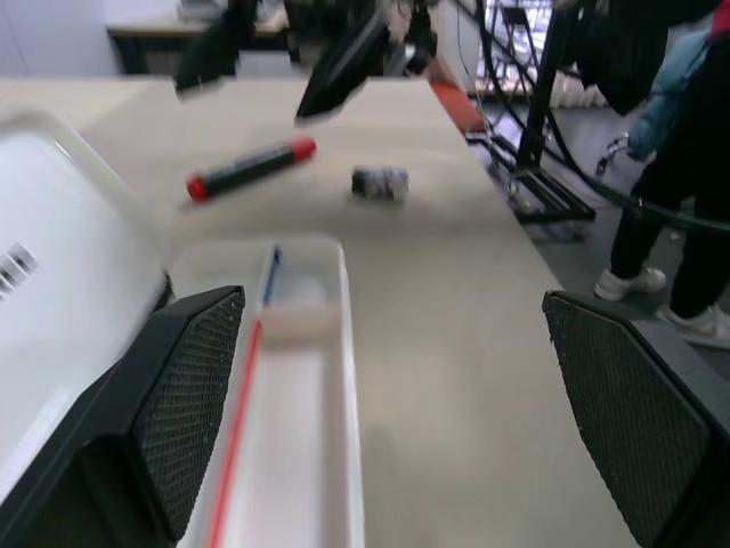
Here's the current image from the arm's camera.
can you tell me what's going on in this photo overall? a pale table is seen from between two dark gripper fingers, with an open white box holding a thin red stick and something blue. a dark marker with red ends and a small cylinder lie further back on the table. behind it there's a room with black cables, a wheeled stand and someone in dark trousers and white shoes.
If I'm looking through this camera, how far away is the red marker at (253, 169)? 35.0 cm
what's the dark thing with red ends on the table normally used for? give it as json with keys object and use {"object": "marker", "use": "writing or drawing"}
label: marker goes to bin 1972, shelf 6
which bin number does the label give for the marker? bin 1972
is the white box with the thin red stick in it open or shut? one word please open
